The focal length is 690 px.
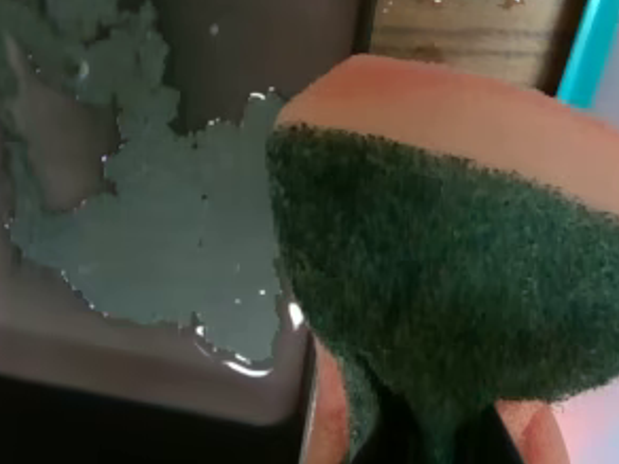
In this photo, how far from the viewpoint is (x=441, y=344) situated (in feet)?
0.27

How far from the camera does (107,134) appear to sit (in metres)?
0.23

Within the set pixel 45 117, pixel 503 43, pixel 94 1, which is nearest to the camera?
pixel 503 43

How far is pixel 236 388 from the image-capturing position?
0.27 metres

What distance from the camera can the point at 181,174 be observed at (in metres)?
0.24

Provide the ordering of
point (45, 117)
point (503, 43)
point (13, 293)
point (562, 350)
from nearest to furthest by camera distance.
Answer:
point (562, 350) < point (503, 43) < point (45, 117) < point (13, 293)

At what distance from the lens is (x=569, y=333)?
0.08m

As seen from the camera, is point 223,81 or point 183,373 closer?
point 223,81

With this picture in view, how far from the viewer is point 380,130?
77 millimetres

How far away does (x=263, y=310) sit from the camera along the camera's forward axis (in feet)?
0.83

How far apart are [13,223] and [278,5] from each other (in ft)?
0.41

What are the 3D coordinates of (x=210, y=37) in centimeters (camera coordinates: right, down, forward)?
(-2.9, -5.9, 21.3)

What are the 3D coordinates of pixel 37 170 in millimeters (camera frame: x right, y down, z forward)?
(-88, -21, 247)

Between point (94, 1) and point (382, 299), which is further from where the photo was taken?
point (94, 1)

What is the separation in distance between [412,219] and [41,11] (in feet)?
0.60

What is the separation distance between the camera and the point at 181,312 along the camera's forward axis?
0.26 m

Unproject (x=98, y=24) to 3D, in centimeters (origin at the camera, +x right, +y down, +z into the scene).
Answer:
(-6.3, -6.3, 22.0)

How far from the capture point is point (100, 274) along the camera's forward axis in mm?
260

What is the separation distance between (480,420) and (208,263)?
0.17 metres

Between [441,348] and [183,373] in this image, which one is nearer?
[441,348]

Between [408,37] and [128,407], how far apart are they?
0.18 metres

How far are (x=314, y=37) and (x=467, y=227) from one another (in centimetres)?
14.3

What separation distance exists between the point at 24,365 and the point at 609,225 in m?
0.26
